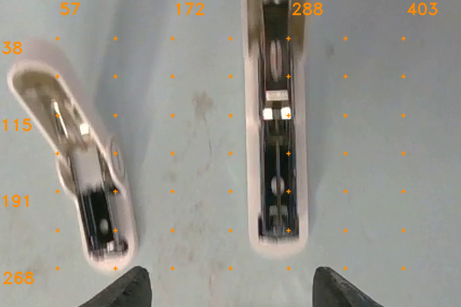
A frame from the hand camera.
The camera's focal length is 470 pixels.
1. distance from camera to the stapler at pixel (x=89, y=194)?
About 22.7 centimetres
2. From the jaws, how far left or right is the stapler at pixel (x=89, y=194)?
Left: 6.9 centimetres
